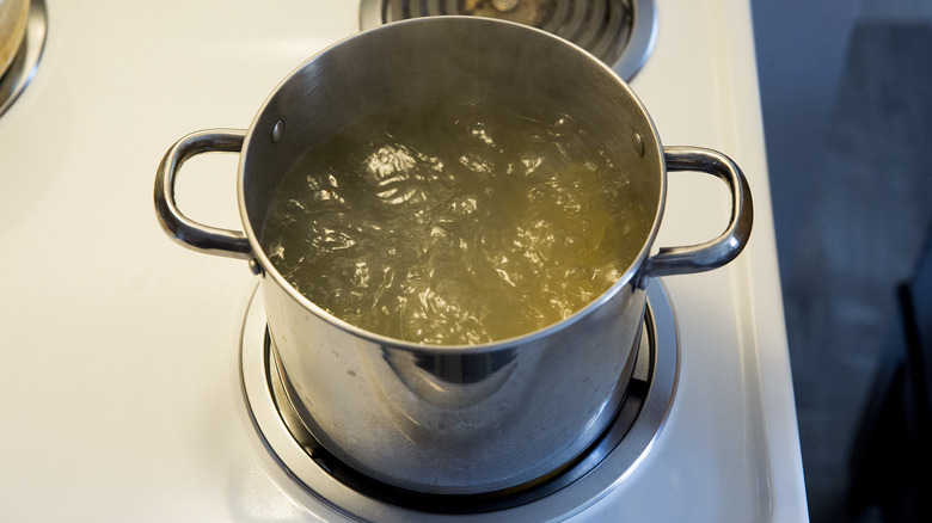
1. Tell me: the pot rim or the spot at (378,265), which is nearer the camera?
the pot rim
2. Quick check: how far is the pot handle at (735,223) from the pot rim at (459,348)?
about 181 mm
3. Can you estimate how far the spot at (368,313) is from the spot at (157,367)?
about 147 mm
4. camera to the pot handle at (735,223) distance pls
about 733 mm
